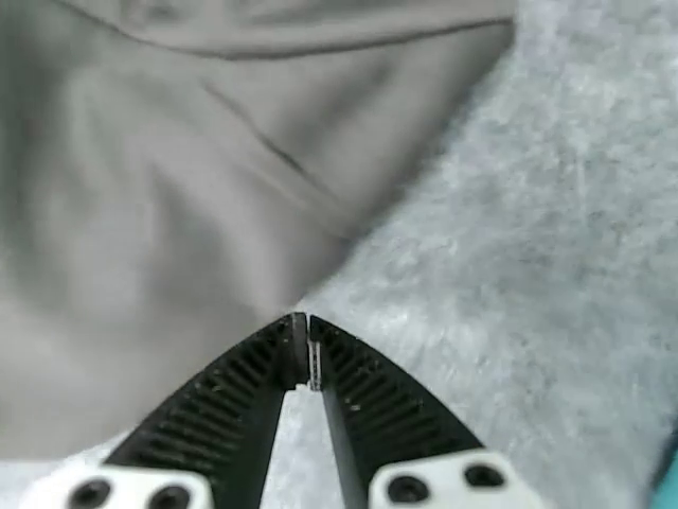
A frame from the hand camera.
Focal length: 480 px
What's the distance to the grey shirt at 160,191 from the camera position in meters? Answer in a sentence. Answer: The grey shirt at 160,191 sits 0.120 m from the camera.
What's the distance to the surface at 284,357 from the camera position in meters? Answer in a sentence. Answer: The surface at 284,357 sits 0.113 m from the camera.
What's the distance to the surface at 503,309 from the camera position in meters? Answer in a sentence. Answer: The surface at 503,309 sits 0.130 m from the camera.
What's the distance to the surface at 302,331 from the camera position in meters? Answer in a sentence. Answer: The surface at 302,331 sits 0.120 m from the camera.
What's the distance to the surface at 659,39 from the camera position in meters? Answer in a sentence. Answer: The surface at 659,39 sits 0.107 m from the camera.
